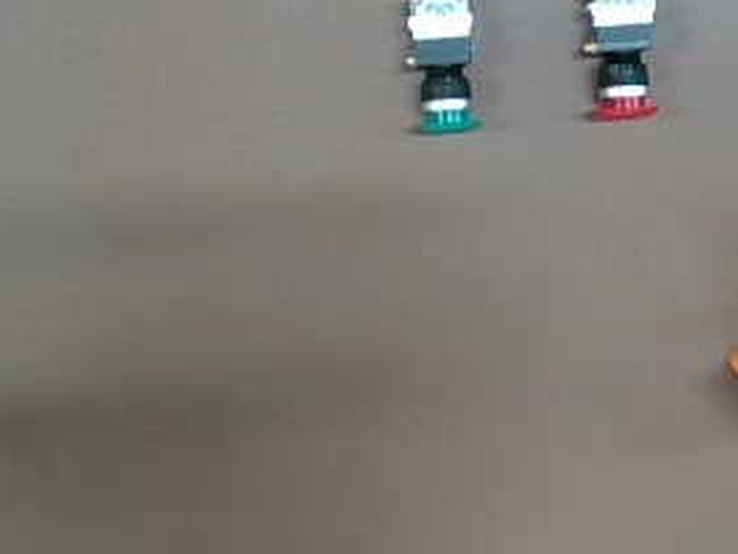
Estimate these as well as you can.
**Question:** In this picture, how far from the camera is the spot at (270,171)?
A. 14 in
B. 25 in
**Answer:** B. 25 in

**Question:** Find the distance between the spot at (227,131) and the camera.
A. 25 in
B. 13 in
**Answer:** A. 25 in

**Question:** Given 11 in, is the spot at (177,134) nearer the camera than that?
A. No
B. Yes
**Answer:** A. No

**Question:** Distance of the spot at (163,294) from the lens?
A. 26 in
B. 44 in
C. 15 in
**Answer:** A. 26 in

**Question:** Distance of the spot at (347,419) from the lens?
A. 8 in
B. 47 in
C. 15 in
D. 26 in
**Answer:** D. 26 in

